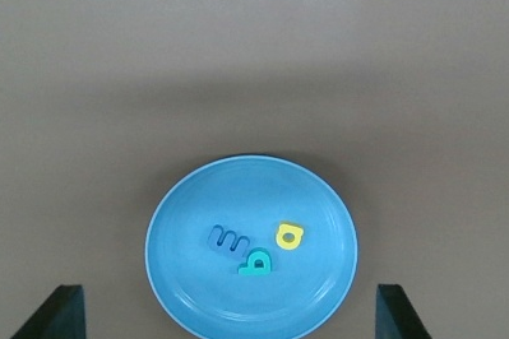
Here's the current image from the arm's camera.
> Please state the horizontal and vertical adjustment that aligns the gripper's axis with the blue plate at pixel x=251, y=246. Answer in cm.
left: 0.1 cm, then down: 9.9 cm
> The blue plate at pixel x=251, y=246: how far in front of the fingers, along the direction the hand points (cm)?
30.7 cm
